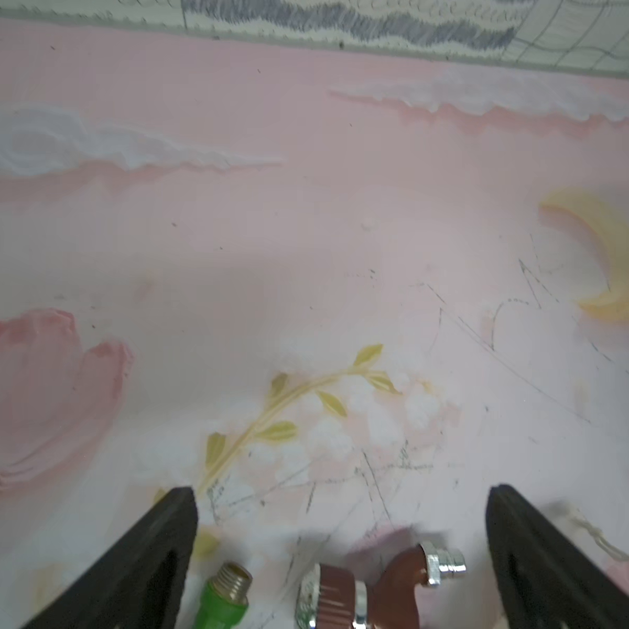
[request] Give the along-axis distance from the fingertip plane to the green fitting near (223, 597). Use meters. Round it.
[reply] 0.05
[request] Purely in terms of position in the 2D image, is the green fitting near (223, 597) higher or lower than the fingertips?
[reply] lower
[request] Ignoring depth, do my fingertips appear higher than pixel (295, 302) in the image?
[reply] no
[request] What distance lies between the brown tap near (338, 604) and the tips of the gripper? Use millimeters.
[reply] 151
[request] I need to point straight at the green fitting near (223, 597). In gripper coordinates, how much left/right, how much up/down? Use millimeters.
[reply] 68 left; 145 down
